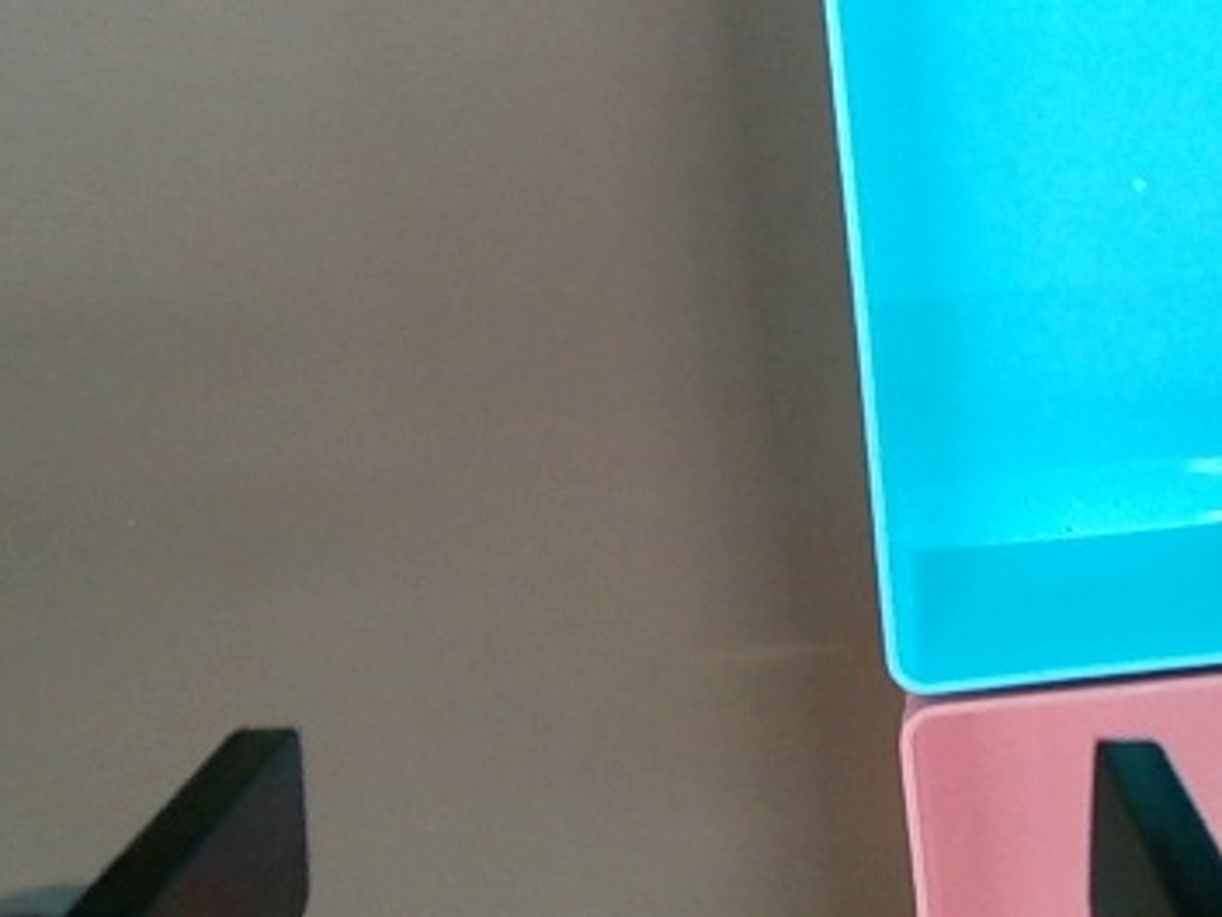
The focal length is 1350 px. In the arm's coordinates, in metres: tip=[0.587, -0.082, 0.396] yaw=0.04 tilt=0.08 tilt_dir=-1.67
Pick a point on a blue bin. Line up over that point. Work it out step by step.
Blue bin: at (1195, 12)
Spot straight below the gripper: (773, 241)
Offset right in the image ≈ 0.169 m
Offset up in the image ≈ 0.090 m
Image right, in the arm's axes = (cos(yaw), sin(yaw)) = (cos(0.04), sin(0.04)) = (0.999, 0.040)
Image up, in the arm's axes = (-sin(yaw), cos(yaw)) = (-0.040, 0.999)
Move = offset right · image right + offset up · image up = 0.169 · (0.999, 0.040) + 0.090 · (-0.040, 0.999) = (0.165, 0.097) m
Target = tip + move = (0.587, -0.082) + (0.165, 0.097) = (0.752, 0.015) m
Distance to move = √(0.165² + 0.097²) = 0.191 m
Already lined up (within 0.02 m)? 0.191 ≥ 0.02, so no
